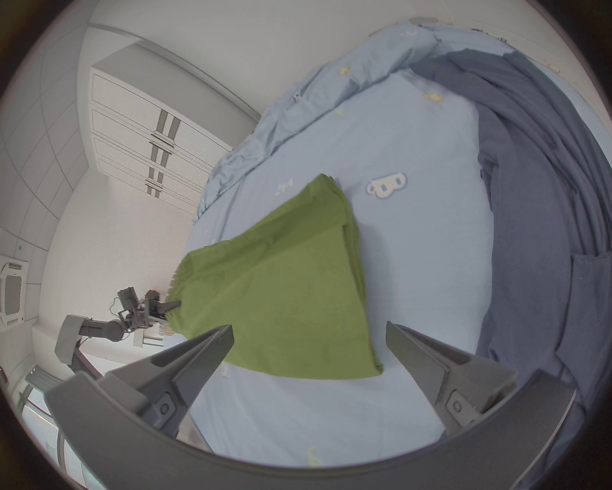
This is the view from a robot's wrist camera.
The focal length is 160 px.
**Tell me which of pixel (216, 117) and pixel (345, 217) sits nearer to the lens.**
Pixel (345, 217)

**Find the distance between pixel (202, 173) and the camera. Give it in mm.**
1370 mm

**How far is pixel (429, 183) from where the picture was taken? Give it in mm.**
148 mm

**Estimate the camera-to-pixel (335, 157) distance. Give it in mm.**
272 mm

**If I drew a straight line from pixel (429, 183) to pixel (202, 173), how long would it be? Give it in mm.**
1788 mm

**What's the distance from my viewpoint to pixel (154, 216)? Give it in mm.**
1990 mm

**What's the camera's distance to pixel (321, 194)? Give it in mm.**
203 mm

